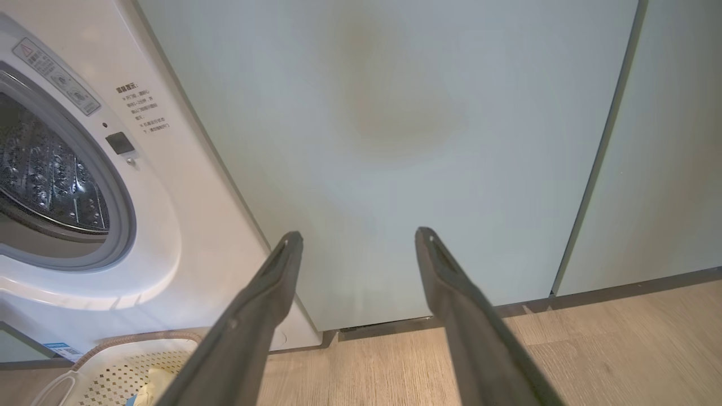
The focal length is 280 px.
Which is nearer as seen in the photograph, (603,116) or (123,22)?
(123,22)

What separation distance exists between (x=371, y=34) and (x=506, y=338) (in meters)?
0.246

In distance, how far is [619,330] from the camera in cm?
48.9

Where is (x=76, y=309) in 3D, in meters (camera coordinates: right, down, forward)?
(-0.498, 0.185, 0.457)

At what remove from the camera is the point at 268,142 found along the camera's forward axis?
286mm

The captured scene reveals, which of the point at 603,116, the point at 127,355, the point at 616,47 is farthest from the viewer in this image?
the point at 127,355

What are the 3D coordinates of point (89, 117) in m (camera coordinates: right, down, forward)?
(-0.290, -0.094, 0.280)

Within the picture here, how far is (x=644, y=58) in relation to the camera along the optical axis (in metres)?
0.251

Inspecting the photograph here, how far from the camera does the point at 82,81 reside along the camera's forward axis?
0.257 meters

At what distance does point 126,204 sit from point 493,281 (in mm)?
551

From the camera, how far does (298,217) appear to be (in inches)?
13.68

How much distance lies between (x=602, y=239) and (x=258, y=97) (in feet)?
1.666

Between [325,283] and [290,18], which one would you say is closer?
[290,18]

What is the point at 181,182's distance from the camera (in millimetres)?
310

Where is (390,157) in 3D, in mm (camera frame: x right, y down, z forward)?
(34, -52, 303)

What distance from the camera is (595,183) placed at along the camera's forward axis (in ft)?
1.109

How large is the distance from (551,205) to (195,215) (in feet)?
1.512

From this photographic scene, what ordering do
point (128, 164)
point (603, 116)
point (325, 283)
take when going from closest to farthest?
point (603, 116), point (128, 164), point (325, 283)

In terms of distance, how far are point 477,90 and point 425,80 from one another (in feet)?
0.178

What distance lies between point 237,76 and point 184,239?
236 mm

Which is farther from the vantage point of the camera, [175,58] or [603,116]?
[603,116]

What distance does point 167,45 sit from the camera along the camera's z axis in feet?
0.749

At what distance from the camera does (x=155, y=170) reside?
0.300 metres
